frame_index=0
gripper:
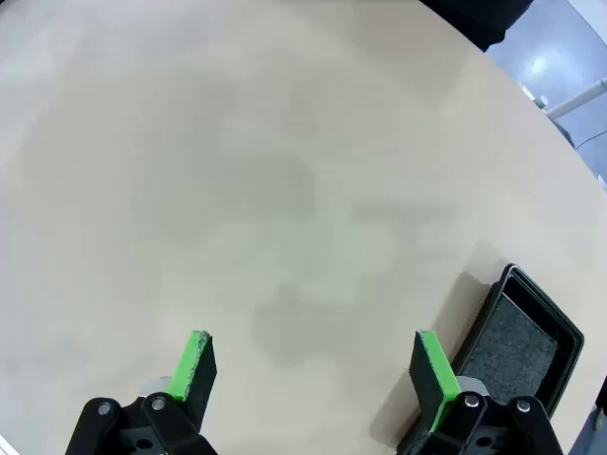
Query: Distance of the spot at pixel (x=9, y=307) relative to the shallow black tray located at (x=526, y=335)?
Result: 17.2 inches
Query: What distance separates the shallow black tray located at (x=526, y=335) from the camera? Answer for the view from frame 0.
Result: 10.3 inches
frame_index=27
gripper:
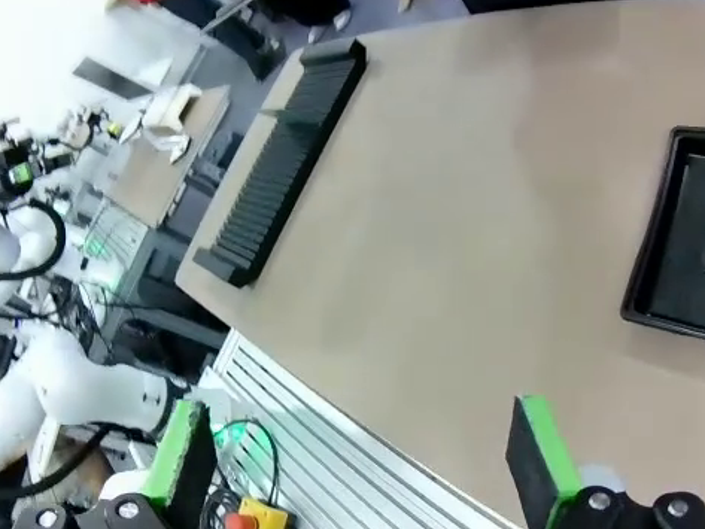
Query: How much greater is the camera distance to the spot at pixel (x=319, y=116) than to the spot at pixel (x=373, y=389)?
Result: 11.8 inches
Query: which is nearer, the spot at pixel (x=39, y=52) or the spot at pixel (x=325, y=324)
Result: The spot at pixel (x=325, y=324)
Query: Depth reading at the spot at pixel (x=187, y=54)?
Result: 189.8 inches
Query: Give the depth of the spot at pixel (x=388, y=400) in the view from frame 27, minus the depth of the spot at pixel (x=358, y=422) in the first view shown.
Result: 13.9 inches
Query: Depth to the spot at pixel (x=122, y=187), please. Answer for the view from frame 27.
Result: 96.4 inches
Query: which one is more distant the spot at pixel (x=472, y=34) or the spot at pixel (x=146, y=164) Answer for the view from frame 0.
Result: The spot at pixel (x=472, y=34)
